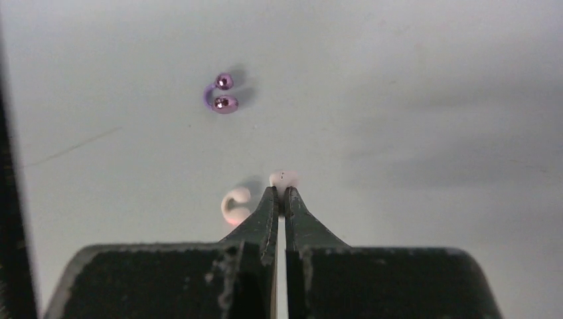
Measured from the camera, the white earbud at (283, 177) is 229 mm away.
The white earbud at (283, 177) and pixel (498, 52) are 212 mm apart.
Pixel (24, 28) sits 207 mm from the camera.
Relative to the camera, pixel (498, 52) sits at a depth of 241 mm.
